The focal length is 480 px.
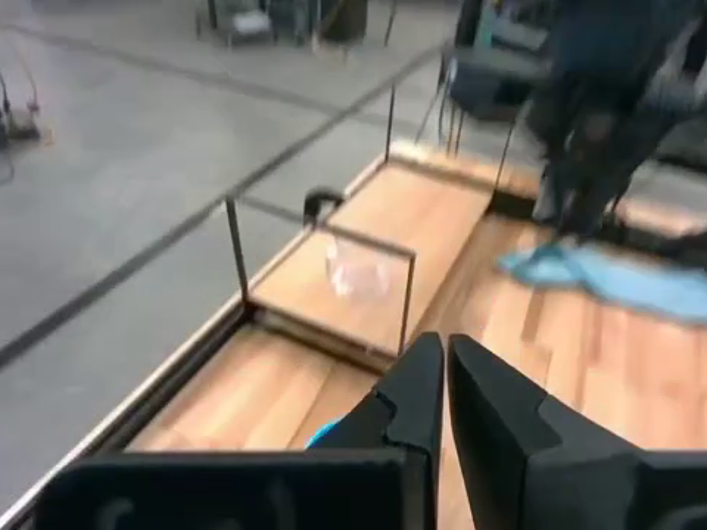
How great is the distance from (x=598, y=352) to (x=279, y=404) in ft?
1.397

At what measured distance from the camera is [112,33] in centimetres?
399.9

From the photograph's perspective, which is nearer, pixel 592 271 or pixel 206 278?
pixel 592 271

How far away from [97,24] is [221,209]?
3.042 metres

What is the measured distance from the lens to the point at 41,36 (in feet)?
12.700

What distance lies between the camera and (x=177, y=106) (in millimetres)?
3009

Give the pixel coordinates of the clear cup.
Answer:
[355,267]

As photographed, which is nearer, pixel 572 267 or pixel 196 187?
pixel 572 267

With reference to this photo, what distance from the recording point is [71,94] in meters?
3.061

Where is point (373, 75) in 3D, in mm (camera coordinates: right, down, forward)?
(153, -1400, 3543)

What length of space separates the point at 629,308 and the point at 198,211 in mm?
1876

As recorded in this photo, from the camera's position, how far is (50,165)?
2.420 m

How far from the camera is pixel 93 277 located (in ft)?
6.012

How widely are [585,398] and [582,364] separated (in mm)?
56

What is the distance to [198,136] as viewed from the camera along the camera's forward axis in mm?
2719

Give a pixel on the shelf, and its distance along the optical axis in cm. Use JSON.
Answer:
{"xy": [312, 304], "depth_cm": 57.4}

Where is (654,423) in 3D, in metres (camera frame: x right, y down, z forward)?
(0.358, 0.189, 0.528)

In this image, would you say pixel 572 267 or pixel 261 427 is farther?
pixel 572 267

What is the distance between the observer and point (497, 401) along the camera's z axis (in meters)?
0.069
